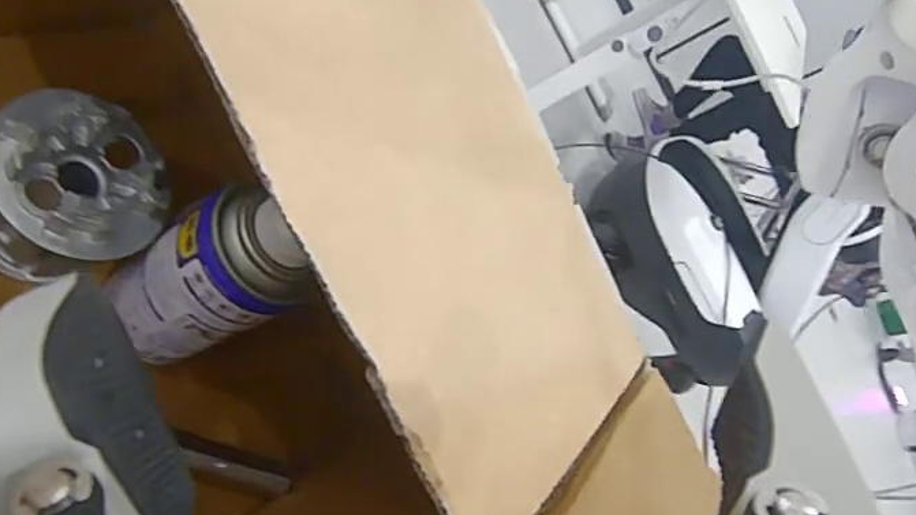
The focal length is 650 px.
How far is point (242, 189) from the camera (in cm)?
20.4
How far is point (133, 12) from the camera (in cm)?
28.1
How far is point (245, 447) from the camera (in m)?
0.28
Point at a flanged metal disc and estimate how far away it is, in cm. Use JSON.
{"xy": [74, 174], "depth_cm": 20.7}
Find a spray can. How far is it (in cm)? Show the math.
Pixel: (227, 269)
Endpoints: (179, 221), (234, 332)
Apparent size = √((234 - 179)² + (332 - 221)²) = 124 px
True size ≈ 4.0 cm
Distance = focal length × true size / apparent size = 650 × 4.0 / 124 = 21.0 cm
